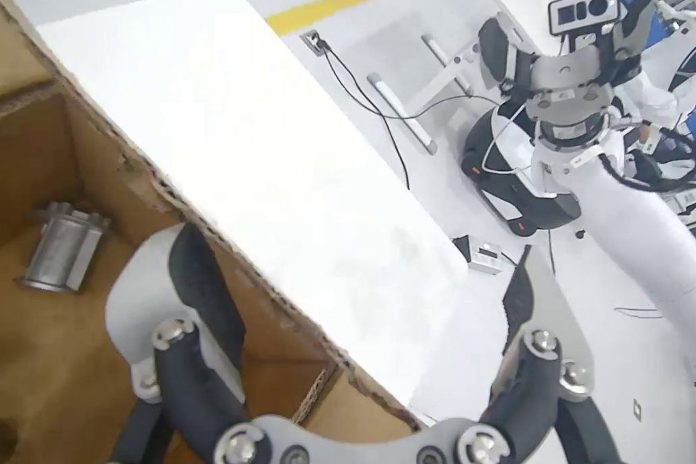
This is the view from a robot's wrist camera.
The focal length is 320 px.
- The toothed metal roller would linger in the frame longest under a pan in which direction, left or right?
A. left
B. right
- A.
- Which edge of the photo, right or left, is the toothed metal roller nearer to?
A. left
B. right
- A.
